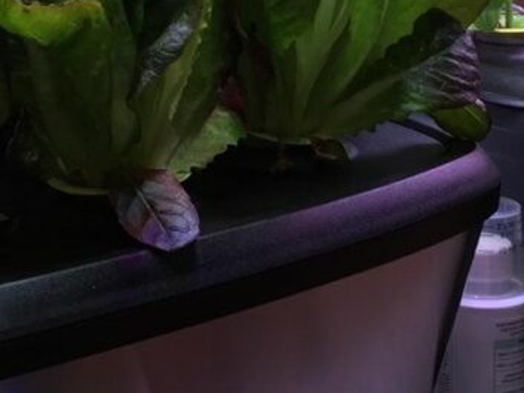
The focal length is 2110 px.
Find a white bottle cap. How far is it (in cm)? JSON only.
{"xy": [499, 255], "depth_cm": 109.6}
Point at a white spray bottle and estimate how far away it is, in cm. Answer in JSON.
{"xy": [487, 368], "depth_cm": 108.2}
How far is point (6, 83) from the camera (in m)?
0.860
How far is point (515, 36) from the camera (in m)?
1.222
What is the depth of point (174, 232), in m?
0.824
